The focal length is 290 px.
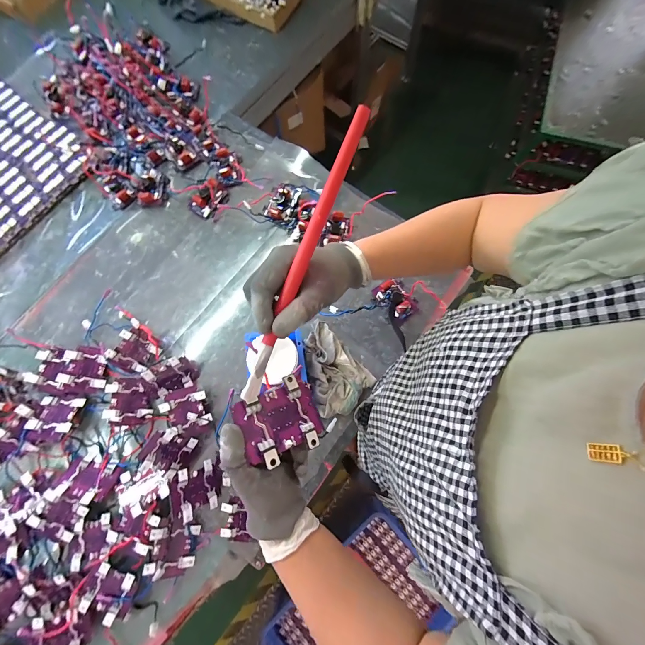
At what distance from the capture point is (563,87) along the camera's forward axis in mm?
1061

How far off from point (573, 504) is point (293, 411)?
244 mm

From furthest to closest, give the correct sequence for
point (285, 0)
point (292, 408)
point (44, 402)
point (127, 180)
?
point (285, 0)
point (127, 180)
point (44, 402)
point (292, 408)

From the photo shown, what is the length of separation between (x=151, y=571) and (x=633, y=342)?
2.432 ft

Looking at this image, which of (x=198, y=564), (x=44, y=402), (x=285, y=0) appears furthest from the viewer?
(x=285, y=0)

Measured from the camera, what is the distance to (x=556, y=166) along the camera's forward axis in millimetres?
1128

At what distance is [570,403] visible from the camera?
180mm

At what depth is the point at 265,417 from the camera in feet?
1.034

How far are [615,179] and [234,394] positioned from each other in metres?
0.639

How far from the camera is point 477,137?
4.428 ft

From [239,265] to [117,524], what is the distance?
1.924 feet

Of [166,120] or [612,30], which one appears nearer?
[166,120]

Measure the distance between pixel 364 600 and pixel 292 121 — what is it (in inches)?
55.81

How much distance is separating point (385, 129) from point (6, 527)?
1.976 meters

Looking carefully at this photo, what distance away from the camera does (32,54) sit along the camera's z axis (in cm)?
81.1

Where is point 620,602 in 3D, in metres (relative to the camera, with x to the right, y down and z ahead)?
(0.139, 0.130, 0.136)

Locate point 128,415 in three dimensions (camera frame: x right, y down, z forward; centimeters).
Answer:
(-39.6, 18.9, 59.5)

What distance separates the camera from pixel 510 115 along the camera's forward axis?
130.2 cm

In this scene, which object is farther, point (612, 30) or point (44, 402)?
point (612, 30)

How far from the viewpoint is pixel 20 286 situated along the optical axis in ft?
2.362

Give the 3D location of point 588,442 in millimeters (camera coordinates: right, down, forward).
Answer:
(157, 71, 172)

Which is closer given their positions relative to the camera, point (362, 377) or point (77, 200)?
point (362, 377)

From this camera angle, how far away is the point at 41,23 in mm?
926
